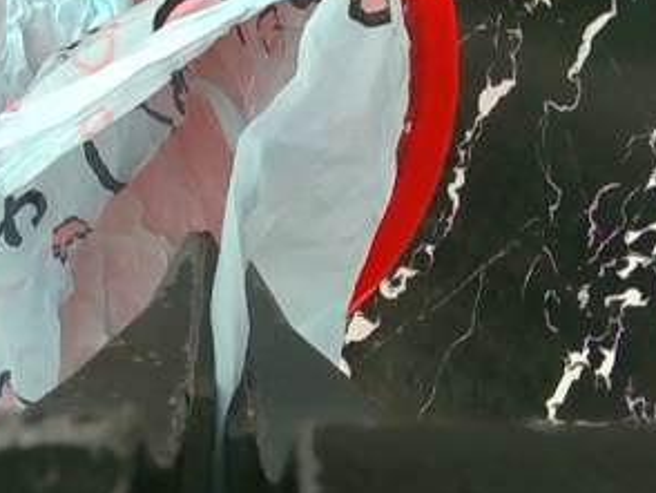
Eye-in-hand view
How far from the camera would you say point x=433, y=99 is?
11.9 inches.
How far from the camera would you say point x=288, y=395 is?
3.4 inches.
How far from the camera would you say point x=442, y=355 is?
20.0 inches.
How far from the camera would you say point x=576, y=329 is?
20.1 inches.
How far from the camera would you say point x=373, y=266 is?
11.5 inches.
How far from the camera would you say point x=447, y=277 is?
20.2 inches.
